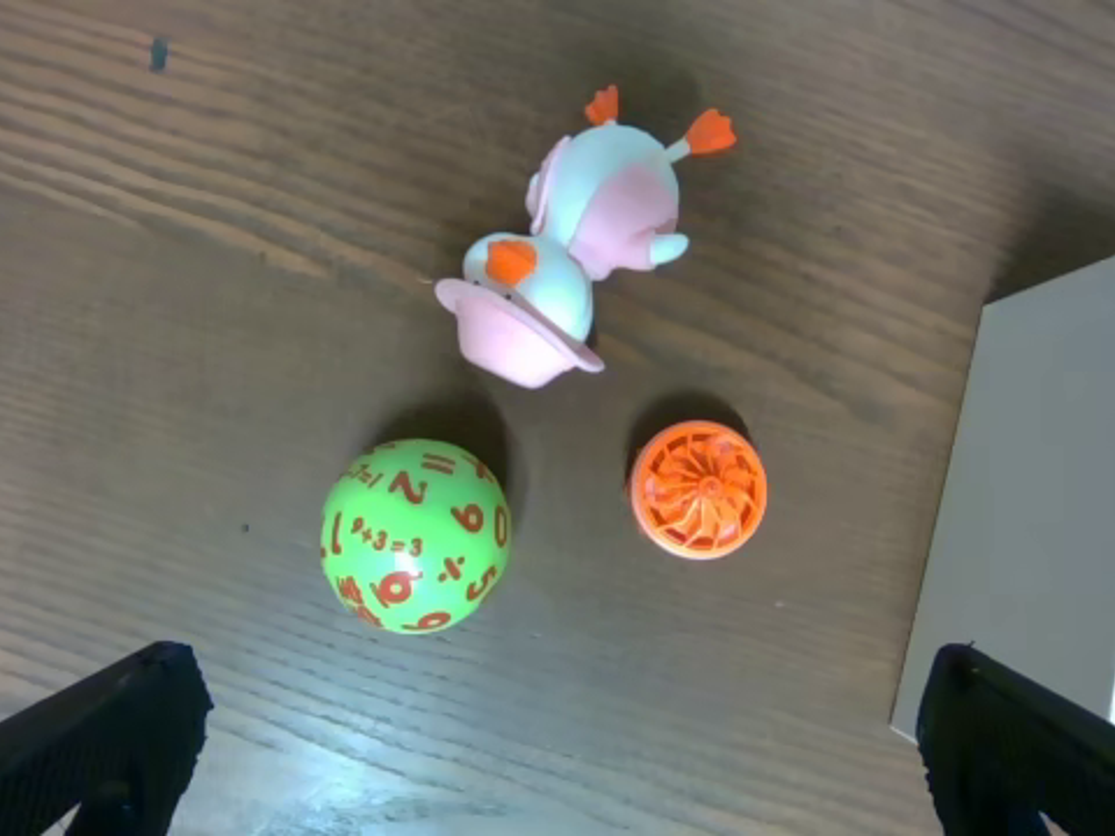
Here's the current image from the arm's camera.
What's the minimum gripper opening that fits around the green numbered ball in cm? Digits only. Answer: 5.8
What depth would a depth sensor at the camera report for the pink duck toy in cm? Digits only. Answer: 26.6
